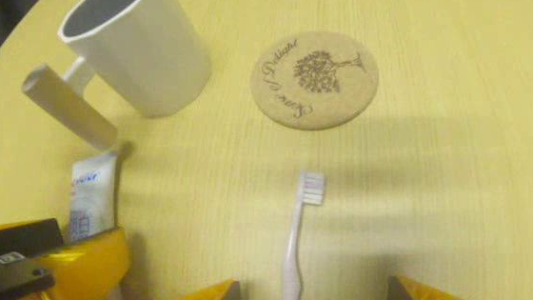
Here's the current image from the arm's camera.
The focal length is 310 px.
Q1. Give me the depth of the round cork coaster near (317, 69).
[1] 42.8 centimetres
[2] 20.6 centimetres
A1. [2] 20.6 centimetres

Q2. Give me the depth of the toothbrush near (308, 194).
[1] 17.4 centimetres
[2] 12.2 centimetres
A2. [1] 17.4 centimetres

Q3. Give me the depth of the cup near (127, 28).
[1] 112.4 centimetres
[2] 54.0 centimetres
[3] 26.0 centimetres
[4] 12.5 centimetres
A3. [4] 12.5 centimetres

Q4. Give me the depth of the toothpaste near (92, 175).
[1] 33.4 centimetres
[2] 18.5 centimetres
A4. [2] 18.5 centimetres

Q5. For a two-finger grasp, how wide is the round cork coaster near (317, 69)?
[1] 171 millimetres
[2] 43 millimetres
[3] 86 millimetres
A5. [3] 86 millimetres

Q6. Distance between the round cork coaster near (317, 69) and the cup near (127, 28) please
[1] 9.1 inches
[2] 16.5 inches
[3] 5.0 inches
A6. [3] 5.0 inches

